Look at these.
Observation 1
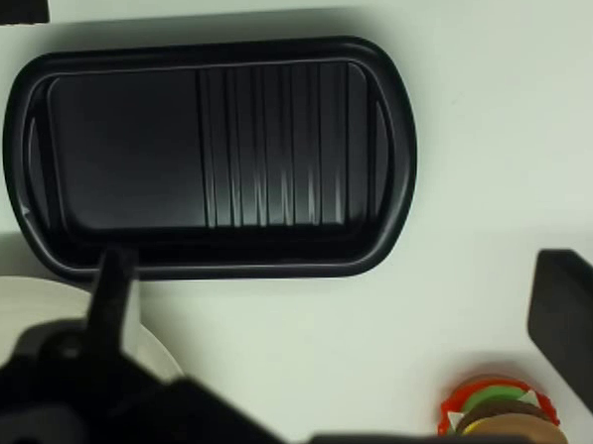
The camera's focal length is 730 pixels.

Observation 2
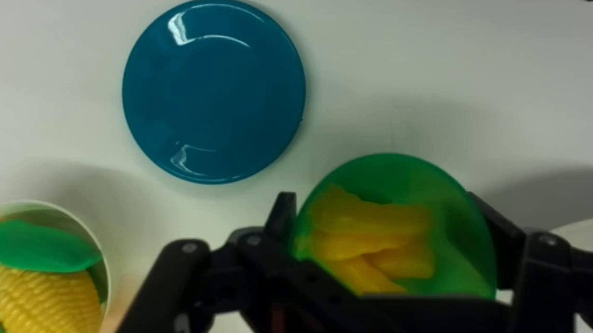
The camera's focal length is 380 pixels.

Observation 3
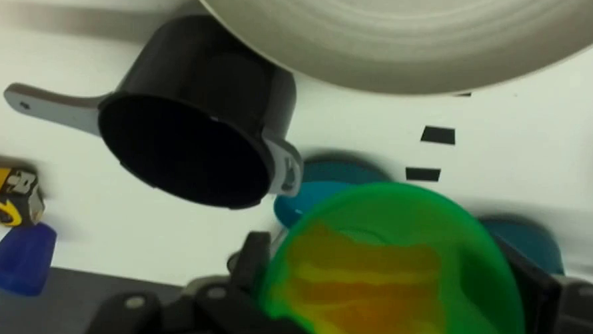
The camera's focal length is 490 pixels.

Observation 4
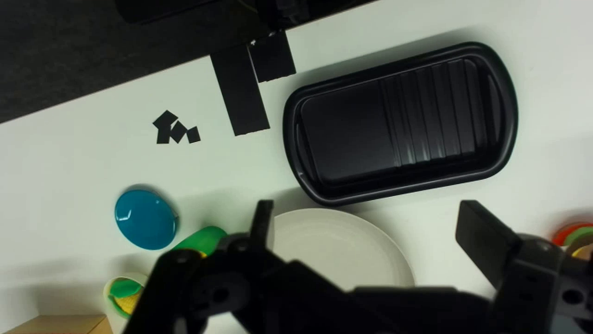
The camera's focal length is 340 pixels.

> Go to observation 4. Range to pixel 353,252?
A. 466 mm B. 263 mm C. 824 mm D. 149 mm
A.
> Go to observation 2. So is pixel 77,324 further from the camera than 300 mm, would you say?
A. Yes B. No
B.
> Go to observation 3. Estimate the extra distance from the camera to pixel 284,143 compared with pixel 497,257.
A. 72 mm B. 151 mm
B.
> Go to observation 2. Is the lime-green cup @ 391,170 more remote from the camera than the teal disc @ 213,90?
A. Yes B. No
B.
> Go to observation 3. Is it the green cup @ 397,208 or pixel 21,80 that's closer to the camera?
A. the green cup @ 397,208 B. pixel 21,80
A.
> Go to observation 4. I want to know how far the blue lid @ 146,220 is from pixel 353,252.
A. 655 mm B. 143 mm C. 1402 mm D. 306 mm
D.
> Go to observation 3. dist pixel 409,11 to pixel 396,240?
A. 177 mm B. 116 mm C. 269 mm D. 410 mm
A.
